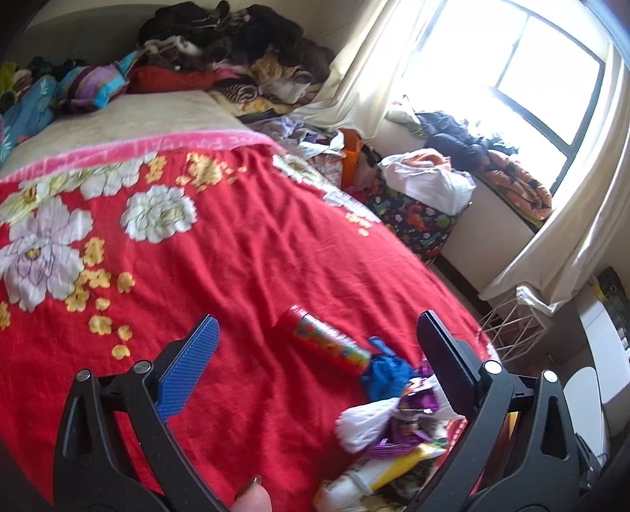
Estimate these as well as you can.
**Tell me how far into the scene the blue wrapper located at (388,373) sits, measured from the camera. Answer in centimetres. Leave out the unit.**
19.9

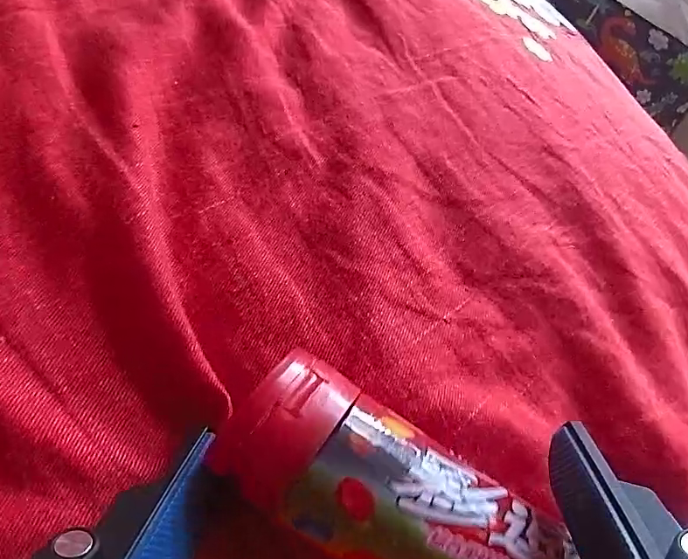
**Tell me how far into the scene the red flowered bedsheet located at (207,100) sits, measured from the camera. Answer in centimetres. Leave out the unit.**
15.1

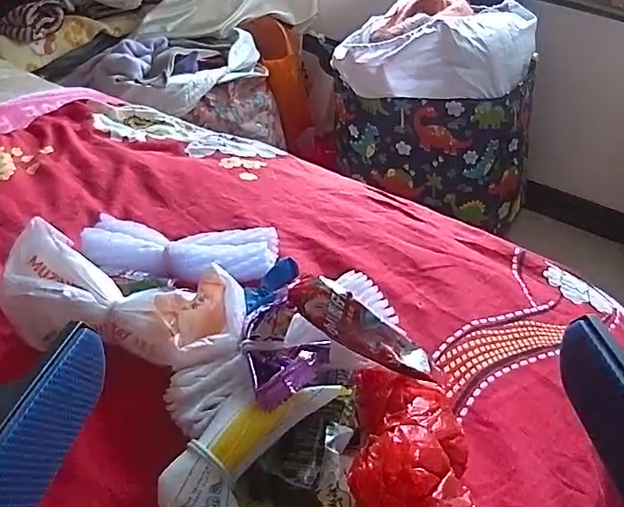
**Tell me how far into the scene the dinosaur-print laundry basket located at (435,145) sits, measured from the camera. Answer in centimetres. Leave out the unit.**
126.3

